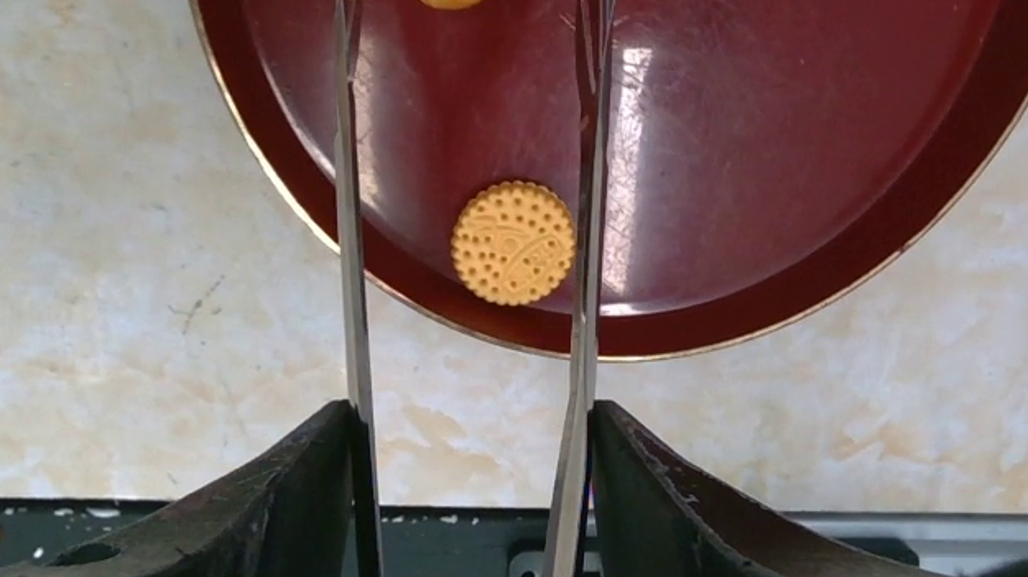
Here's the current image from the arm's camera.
Q1. width check, the dotted biscuit at pixel (514, 230) vs 7 cm: is it wider
A: Yes B: No
A1. B

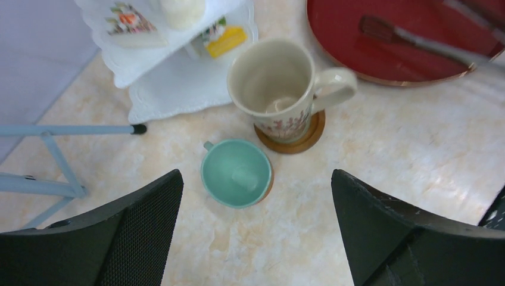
Q2. width check, the teal cup vs 20 cm: is it wider
A: Yes B: No
A2. B

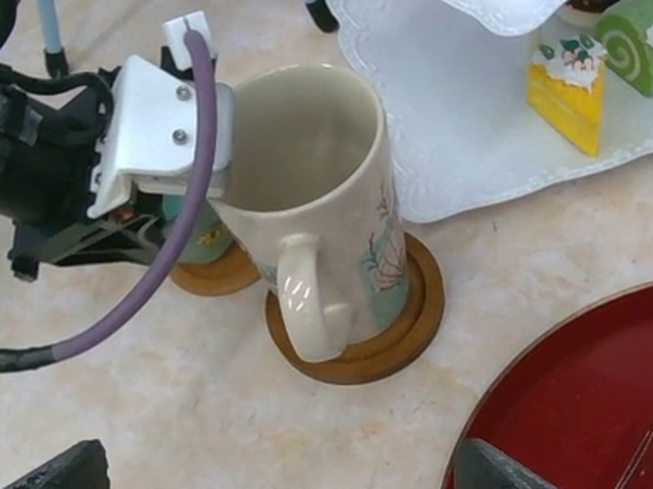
Q3. width check, the cream mug vs 4 cm: is it wider
A: No B: Yes
A3. B

